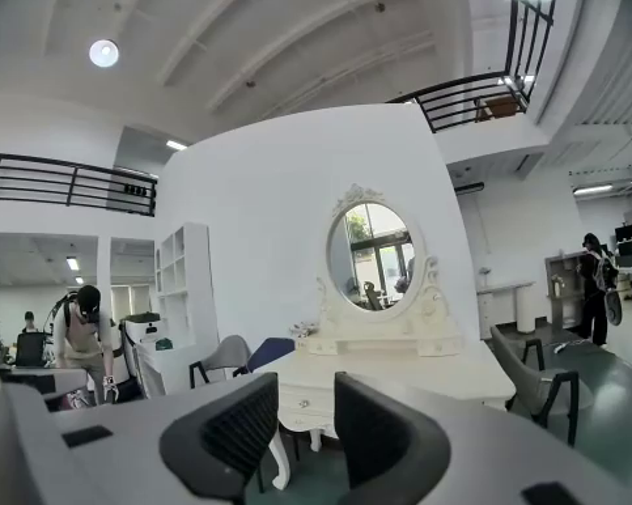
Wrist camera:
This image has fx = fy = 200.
what depth is the spot at pixel <448, 229> at
[m] 0.84 m
What distance separates the table near <406, 370> from the camera (m)? 0.61 m
Of the two, the spot at pixel <487, 234> and the spot at pixel <262, 297>, which is closest to the camera? The spot at pixel <262, 297>
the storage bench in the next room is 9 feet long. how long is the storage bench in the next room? the storage bench is 9 feet long.
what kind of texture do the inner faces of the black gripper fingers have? they're covered in ridges.
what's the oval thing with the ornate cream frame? a vanity mirror
From the camera's point of view, is the spot at pixel <245, 249> or the spot at pixel <179, 323> farther away? The spot at pixel <179, 323>
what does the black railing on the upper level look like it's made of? it looks like it's made of metal.
